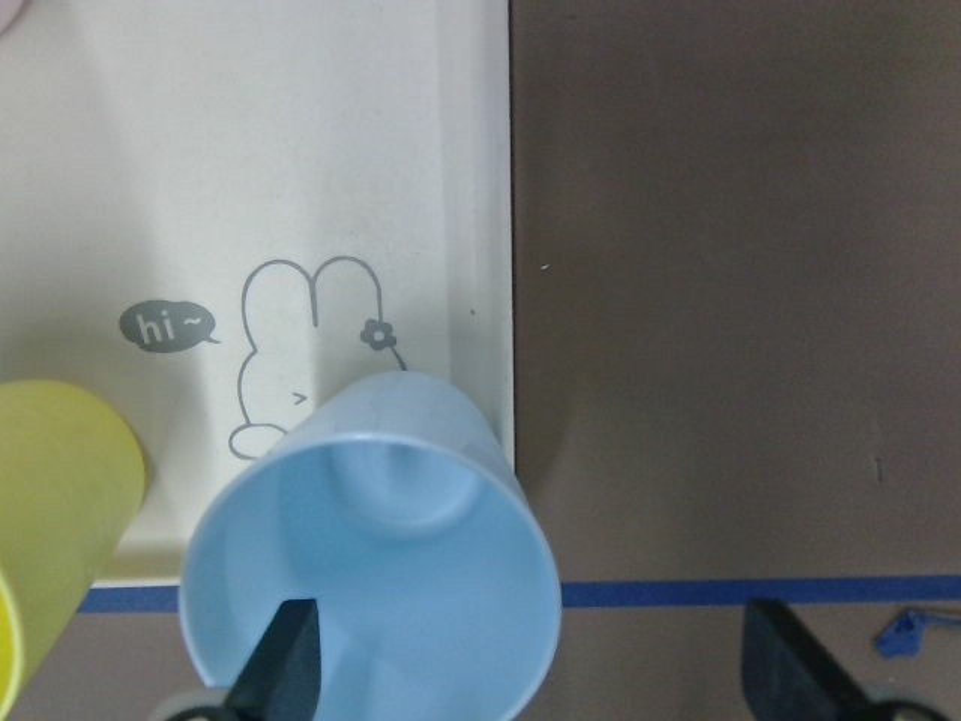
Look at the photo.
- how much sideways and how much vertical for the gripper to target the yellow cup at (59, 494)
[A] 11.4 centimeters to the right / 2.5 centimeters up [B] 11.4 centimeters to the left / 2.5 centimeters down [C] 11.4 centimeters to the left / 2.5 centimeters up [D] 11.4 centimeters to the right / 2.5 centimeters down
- [C]
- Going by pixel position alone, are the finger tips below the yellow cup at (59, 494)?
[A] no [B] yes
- [B]
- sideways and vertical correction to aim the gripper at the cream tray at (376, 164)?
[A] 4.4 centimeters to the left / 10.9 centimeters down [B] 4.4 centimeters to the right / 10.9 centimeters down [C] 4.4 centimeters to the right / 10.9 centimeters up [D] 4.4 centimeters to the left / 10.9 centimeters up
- [D]
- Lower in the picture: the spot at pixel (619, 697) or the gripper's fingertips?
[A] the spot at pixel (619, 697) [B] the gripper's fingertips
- [A]
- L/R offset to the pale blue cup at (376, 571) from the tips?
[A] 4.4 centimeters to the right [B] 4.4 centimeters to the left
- [B]
